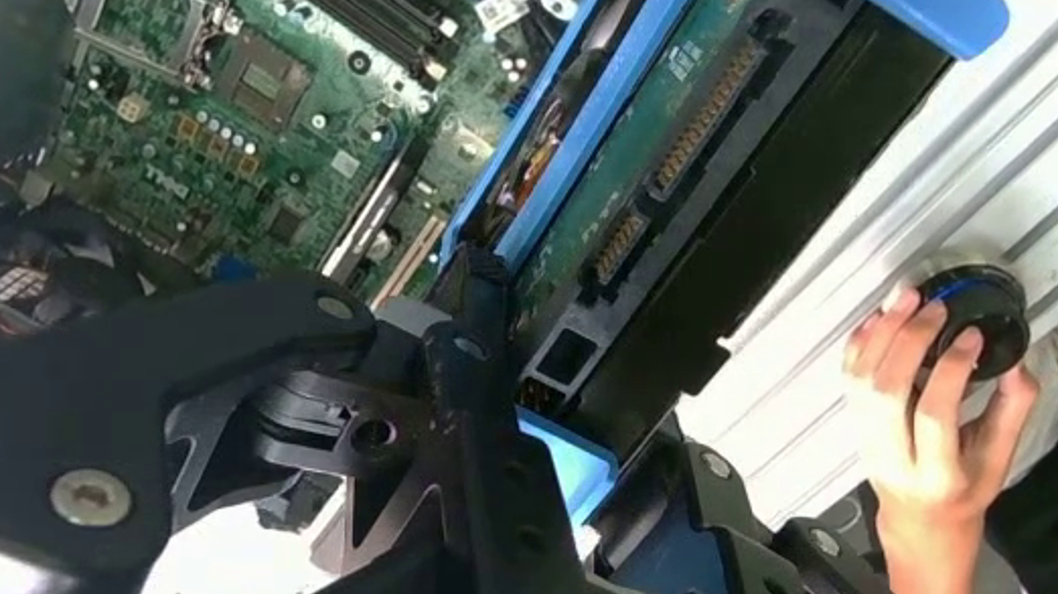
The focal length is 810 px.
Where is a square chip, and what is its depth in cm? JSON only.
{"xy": [260, 80], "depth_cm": 41.9}
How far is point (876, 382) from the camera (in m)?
0.440
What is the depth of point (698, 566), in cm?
10.3
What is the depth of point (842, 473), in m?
0.542
